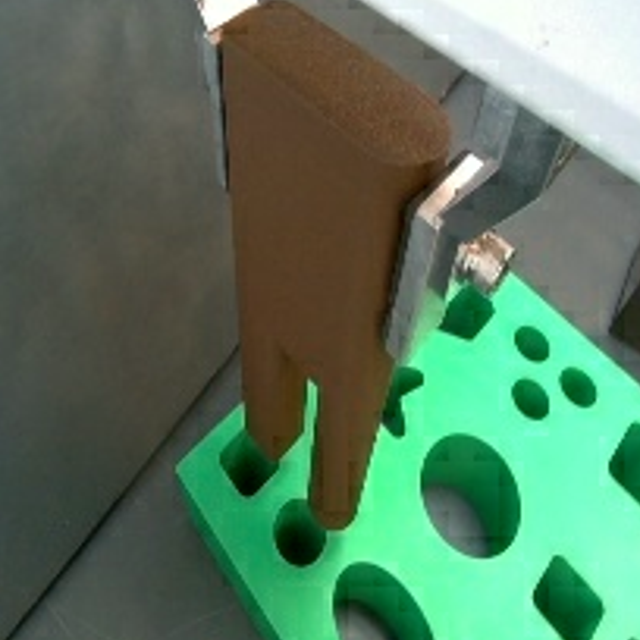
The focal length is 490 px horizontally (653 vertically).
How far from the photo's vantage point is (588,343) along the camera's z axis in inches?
12.39

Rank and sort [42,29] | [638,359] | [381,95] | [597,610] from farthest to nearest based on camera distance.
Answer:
[638,359] > [42,29] > [597,610] > [381,95]

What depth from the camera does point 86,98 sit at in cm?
28.1

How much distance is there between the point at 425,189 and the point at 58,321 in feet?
0.762

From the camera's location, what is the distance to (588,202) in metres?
0.460

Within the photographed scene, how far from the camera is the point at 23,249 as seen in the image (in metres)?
0.256

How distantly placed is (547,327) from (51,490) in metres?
0.306

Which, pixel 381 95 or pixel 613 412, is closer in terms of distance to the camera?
pixel 381 95

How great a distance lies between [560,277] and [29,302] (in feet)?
1.266

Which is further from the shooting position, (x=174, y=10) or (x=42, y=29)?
(x=174, y=10)

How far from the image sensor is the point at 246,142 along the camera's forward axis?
5.44 inches

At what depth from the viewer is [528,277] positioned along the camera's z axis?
0.410 meters

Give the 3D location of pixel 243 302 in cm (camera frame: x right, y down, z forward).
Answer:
(-2.9, -0.5, 18.3)

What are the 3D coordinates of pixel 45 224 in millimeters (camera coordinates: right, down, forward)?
(-153, -40, 264)

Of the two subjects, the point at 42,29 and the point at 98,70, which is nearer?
the point at 42,29

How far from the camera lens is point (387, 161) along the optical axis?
10.7 cm

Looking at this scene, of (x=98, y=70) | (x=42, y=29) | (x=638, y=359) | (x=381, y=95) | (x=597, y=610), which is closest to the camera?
(x=381, y=95)

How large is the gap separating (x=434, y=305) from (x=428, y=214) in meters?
0.026

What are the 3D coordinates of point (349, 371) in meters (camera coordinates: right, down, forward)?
(0.009, 0.012, 0.153)

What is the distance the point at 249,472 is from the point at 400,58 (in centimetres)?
32.9

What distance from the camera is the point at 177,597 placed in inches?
10.65

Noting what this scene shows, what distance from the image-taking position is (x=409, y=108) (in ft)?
0.382

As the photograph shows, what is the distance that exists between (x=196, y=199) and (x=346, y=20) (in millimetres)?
193
